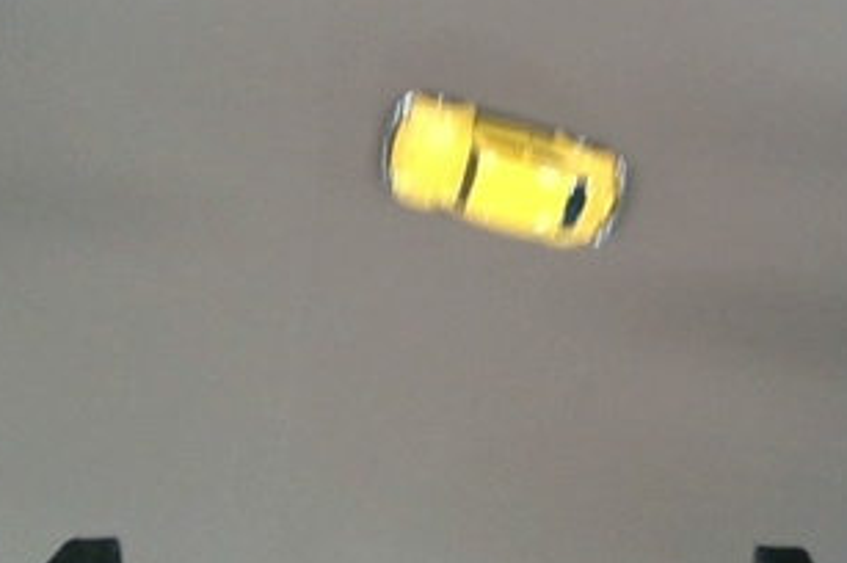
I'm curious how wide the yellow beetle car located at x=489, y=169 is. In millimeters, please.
52 mm
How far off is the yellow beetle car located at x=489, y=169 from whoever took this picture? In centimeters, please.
47.3 cm
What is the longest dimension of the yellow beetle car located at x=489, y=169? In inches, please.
4.4 in
